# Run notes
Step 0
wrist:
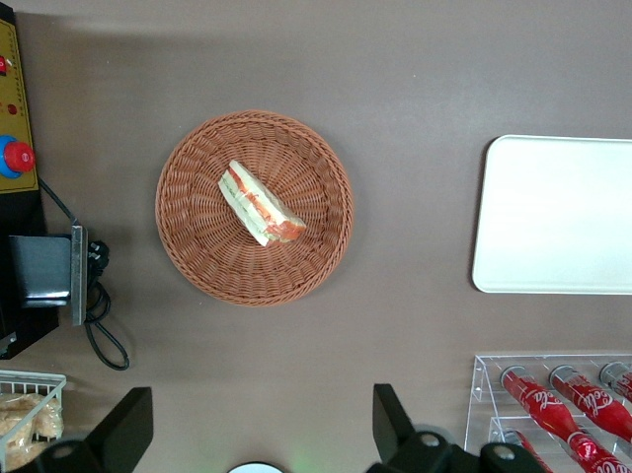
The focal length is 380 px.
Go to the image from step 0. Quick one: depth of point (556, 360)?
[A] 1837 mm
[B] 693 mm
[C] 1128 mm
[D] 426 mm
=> [B] 693 mm
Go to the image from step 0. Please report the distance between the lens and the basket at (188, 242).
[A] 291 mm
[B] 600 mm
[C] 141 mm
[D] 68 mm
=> [B] 600 mm
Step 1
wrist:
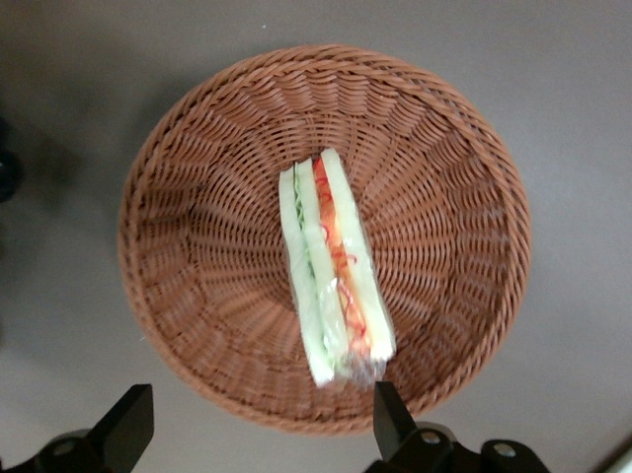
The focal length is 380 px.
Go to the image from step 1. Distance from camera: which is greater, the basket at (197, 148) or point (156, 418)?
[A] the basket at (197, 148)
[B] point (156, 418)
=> [B] point (156, 418)
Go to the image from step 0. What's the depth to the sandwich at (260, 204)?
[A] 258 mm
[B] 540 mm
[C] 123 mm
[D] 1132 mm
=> [B] 540 mm
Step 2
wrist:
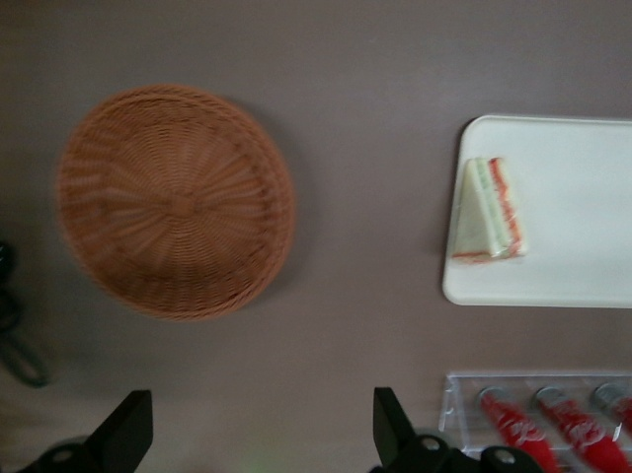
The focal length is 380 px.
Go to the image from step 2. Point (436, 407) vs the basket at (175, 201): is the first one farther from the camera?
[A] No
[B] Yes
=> [B] Yes
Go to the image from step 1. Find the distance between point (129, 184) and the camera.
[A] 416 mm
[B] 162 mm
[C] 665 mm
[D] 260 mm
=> [D] 260 mm
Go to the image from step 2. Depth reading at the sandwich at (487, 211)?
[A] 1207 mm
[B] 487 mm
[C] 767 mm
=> [B] 487 mm
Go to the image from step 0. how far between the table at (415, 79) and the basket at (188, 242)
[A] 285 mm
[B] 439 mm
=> [B] 439 mm
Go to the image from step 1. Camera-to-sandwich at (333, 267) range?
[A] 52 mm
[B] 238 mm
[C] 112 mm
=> [B] 238 mm
